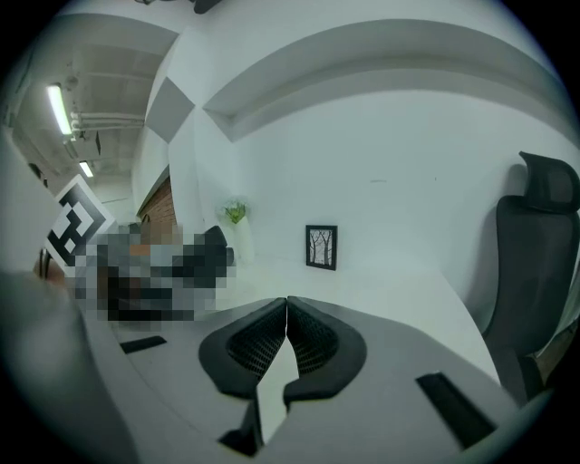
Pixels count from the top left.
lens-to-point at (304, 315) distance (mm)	80
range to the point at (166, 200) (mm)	1249
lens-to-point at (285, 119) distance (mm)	423
